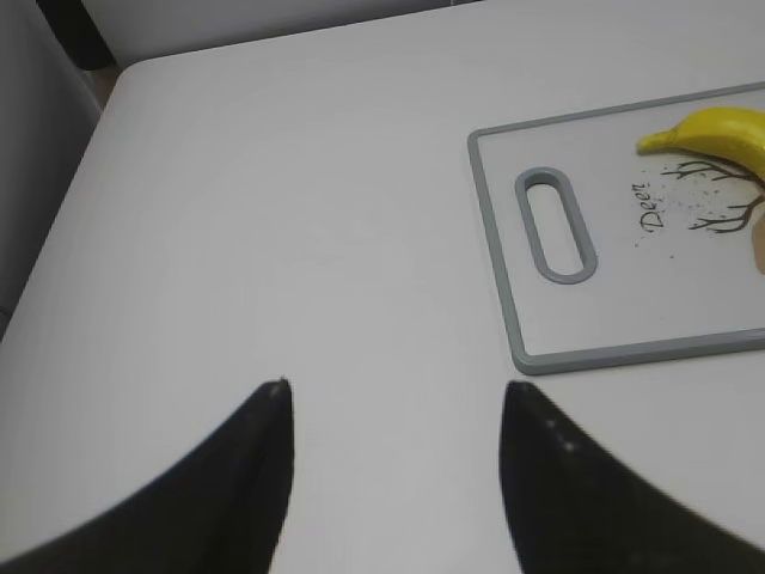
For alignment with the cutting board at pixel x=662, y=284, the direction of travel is right.
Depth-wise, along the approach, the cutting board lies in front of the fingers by twenty-five centimetres.
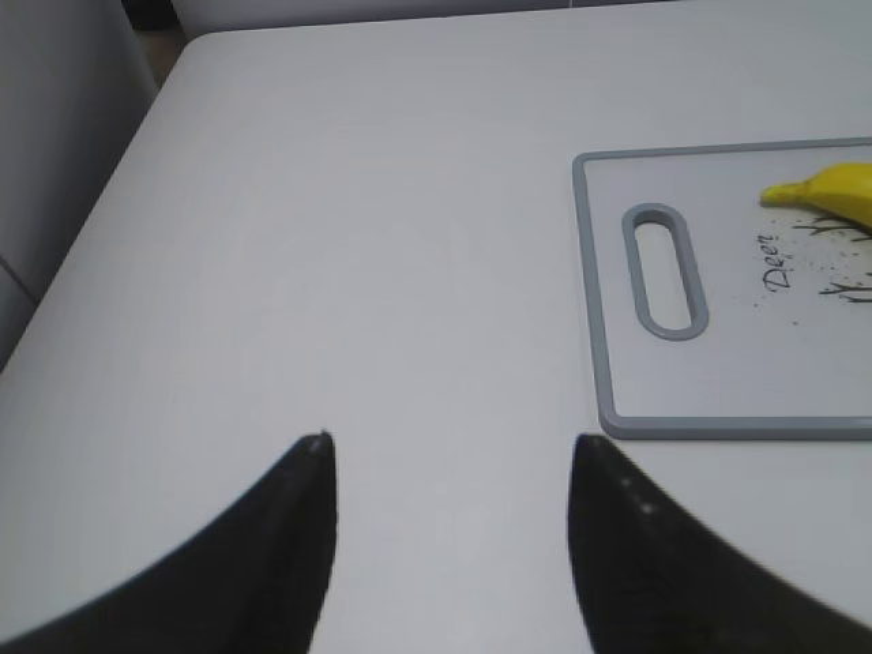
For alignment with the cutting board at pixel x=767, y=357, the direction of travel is right.
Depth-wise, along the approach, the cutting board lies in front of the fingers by twenty-four centimetres.
